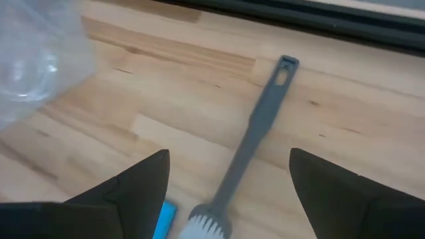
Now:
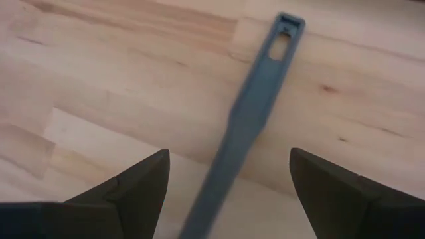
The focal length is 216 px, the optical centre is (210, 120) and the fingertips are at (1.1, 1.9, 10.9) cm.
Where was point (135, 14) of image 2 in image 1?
[190, 55]
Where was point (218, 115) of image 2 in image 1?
[241, 119]
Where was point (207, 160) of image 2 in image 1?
[234, 148]
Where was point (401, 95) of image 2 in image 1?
[363, 108]
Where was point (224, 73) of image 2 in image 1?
[246, 92]
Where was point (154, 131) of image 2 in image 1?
[200, 128]
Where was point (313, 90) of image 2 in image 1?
[304, 104]
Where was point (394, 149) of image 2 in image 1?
[357, 142]
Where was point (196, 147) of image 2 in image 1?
[226, 139]
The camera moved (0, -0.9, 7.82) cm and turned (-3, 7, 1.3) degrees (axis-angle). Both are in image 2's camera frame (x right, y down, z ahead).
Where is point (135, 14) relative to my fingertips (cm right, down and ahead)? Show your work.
Same point in image 1: (190, 55)
Lens distortion: small
With the camera's turn undone = (190, 55) rotated by (3, -7, -1.3) degrees = (161, 42)
Shift in y = 42 - 14 = 28 px
Pixels from centre = 42 - 120 = -78 px
Depth = (focal length · move down - pixels from centre · move ahead) / shift = (216 · (-0.9) - (-78) · 7.82) / 28 = (-194.4 - (-609.96)) / 28 = 415.56 / 28 = 14.8 cm
Right of the camera = (x - centre x) · depth / focal length = (135 - 210) · 14.8 / 216 = -5.1 cm
Down from the camera = (y - centre y) · depth / focal length = (14 - 120) · 14.8 / 216 = -7.3 cm
From the fingertips = (right, down, depth) - fingertips = (-5.1, -7.3, 14.8) - (1.1, 1.9, 10.9) = (-6.2, -9.2, 3.9) cm
Between the fingers? no
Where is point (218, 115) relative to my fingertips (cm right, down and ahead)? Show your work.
Same point in image 1: (241, 119)
Lens distortion: small
With the camera's turn undone = (241, 119) rotated by (3, -7, -1.3) degrees = (214, 107)
Shift in y = 107 - 115 = -8 px, too small to triangulate
Depth by eye ≈ 13.2 cm
Right of the camera = (x - centre x) · depth / focal length = (218 - 210) · 13.2 / 216 = 0.5 cm
Down from the camera = (y - centre y) · depth / focal length = (115 - 120) · 13.2 / 216 = -0.3 cm
From the fingertips = (right, down, depth) - fingertips = (0.5, -0.3, 13.2) - (1.1, 1.9, 10.9) = (-0.6, -2.2, 2.3) cm
Between the fingers? no
